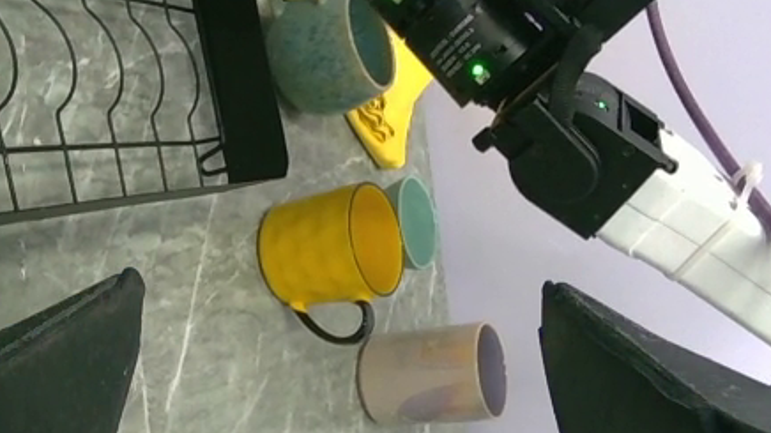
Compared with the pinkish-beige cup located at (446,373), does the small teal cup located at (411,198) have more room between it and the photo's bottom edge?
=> yes
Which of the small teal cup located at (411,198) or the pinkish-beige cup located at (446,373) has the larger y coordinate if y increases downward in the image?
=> the pinkish-beige cup
